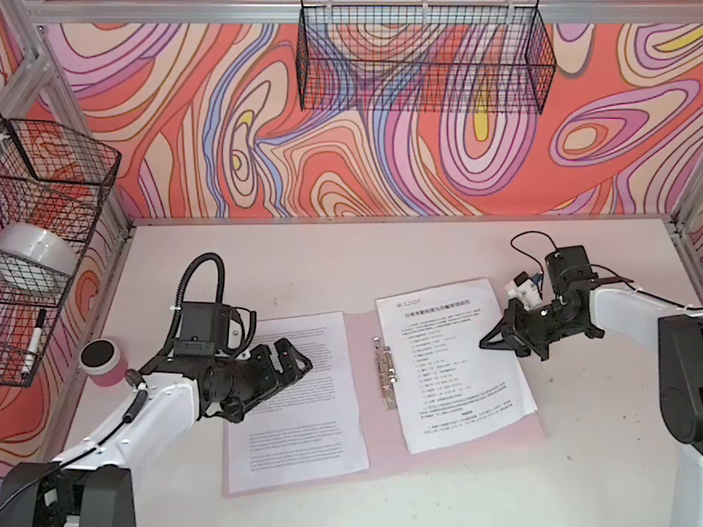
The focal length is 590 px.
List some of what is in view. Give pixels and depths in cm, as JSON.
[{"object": "white tape roll in basket", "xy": [37, 258], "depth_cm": 73.7}]
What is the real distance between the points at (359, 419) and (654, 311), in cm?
47.9
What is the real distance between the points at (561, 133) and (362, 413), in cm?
65.7
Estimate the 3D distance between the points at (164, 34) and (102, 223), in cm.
43.8
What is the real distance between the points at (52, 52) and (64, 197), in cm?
34.2
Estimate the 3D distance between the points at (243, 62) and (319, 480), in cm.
70.8
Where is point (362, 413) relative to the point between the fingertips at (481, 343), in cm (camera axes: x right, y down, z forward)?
-20.2, 10.5, -6.1
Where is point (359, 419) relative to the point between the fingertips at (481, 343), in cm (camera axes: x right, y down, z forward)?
-20.6, 11.3, -6.7
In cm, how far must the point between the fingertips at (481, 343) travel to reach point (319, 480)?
34.8
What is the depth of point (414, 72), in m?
1.042
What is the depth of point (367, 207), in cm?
126.0
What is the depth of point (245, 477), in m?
0.893
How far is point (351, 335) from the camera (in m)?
1.036
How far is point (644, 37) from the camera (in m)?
0.996
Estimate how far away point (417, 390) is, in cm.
97.6
